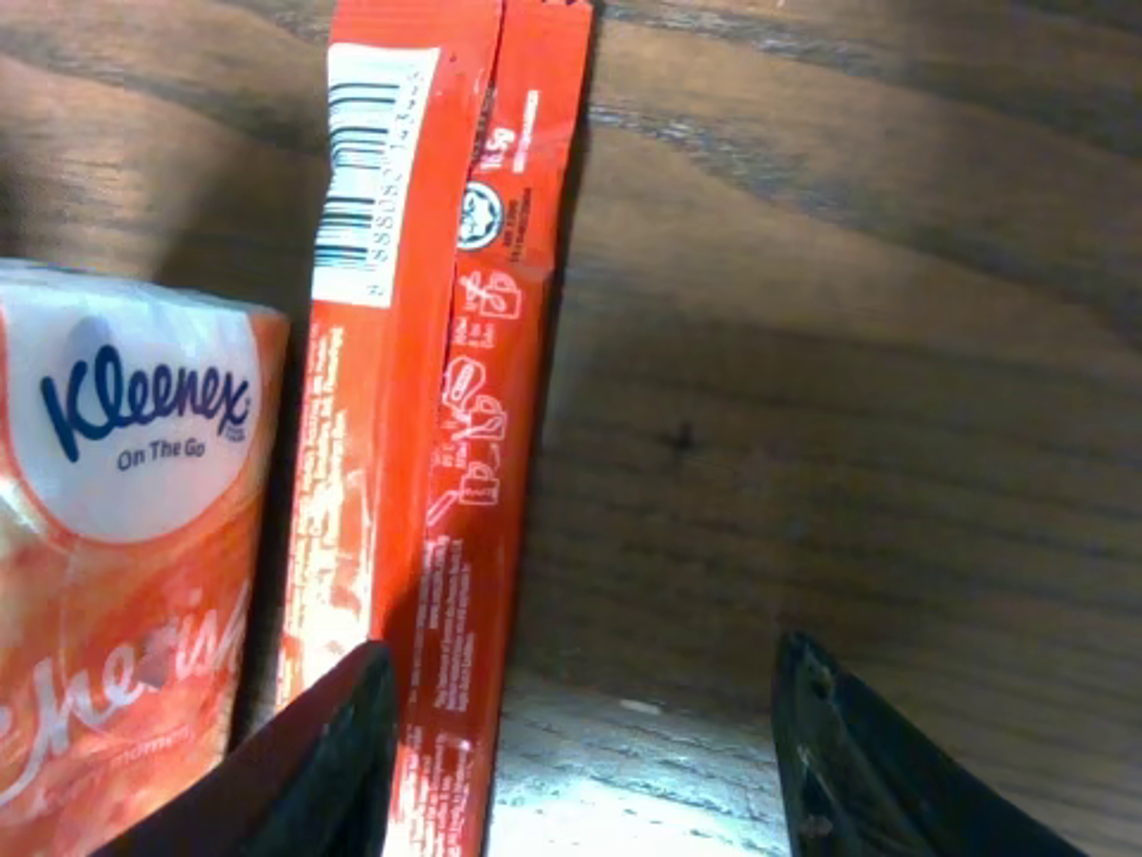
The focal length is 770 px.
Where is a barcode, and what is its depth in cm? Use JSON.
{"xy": [377, 74], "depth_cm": 9.5}
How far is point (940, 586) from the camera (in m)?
0.093
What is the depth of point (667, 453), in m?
0.098
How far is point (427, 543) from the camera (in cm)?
9.5
